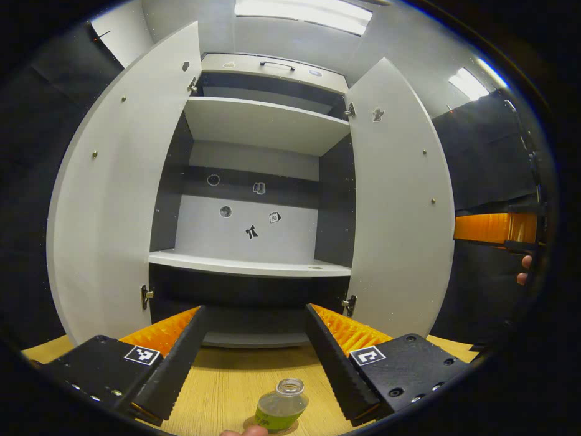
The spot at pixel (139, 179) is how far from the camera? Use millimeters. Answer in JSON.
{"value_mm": 240}
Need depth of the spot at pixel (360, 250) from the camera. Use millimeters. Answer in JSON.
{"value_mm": 428}
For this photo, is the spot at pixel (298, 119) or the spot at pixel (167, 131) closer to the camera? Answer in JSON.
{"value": "spot at pixel (167, 131)"}
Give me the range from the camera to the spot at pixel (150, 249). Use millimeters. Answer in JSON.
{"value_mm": 343}
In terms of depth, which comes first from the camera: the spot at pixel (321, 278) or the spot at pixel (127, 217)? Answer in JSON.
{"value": "spot at pixel (127, 217)"}
